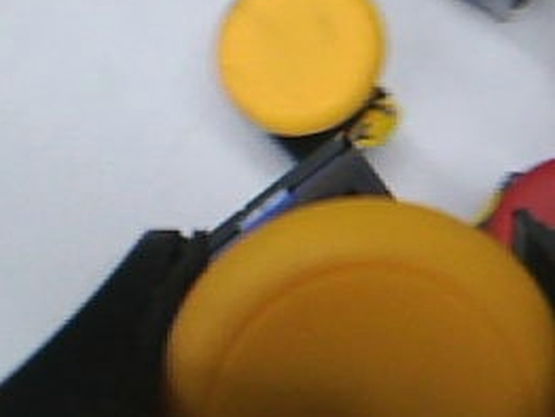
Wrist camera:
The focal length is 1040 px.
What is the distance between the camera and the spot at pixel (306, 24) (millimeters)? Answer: 223
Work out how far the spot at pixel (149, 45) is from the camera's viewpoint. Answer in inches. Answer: 12
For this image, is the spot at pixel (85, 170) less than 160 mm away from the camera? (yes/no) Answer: no
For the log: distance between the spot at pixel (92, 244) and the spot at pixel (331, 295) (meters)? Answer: 0.20
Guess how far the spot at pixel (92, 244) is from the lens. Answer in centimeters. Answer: 30
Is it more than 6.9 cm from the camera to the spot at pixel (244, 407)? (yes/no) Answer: yes
